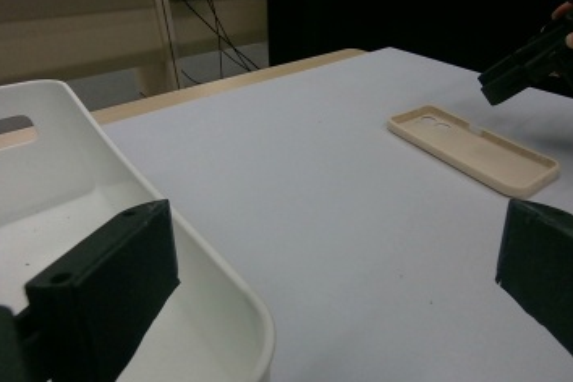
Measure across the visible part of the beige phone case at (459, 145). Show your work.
Actual size ≈ 17.2 cm
Opposite edges: (393, 116), (545, 184)
Apparent size = √((545 - 393)² + (184 - 116)²) = 167 px
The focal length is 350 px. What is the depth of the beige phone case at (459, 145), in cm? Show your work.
Distance = focal length · actual size / apparent size = 350 · 17.2 / 167 = 36.0 cm
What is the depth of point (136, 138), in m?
0.38
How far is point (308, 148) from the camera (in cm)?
37.0
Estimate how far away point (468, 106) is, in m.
0.47
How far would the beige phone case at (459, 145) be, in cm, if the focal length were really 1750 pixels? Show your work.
Distance = focal length · actual size / apparent size = 1750 · 17.2 / 167 = 180.2 cm
